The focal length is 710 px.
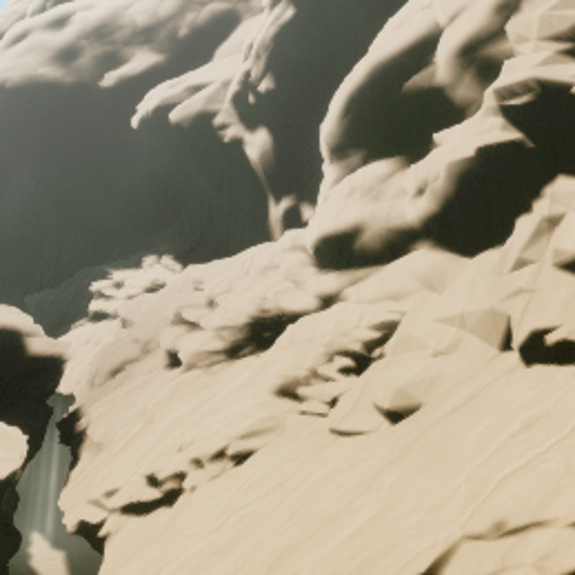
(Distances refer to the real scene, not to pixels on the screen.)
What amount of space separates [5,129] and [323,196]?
53.0m

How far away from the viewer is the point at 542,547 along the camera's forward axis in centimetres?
984

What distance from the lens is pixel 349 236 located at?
25671mm

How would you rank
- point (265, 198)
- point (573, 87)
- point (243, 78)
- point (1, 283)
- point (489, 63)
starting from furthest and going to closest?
1. point (1, 283)
2. point (243, 78)
3. point (265, 198)
4. point (489, 63)
5. point (573, 87)

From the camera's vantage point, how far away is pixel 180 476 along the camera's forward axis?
20.5 meters

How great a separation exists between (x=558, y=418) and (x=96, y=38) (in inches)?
2623

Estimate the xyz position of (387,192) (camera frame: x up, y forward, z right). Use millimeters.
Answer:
(3425, 24432, 3485)

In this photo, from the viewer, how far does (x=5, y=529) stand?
25.6m

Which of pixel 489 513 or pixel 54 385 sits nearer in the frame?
pixel 489 513

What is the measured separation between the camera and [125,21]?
69212mm

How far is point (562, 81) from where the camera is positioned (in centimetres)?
1715

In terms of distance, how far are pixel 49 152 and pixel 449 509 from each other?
61.7 meters

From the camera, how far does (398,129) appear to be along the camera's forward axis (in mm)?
25251

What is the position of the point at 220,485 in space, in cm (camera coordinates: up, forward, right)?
(-466, 1927, -163)

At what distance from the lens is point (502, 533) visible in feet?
34.9

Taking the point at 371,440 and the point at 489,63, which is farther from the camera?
the point at 489,63

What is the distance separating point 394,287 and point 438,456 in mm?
8903

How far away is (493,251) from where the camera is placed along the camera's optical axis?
19405mm

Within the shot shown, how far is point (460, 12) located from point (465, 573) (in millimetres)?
17832

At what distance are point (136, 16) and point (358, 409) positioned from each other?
60.4 m

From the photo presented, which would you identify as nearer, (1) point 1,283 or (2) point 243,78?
(2) point 243,78

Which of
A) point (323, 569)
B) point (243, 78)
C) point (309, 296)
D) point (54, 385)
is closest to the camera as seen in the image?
point (323, 569)

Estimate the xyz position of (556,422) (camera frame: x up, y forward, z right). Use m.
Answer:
(-2.17, 12.77, 4.59)
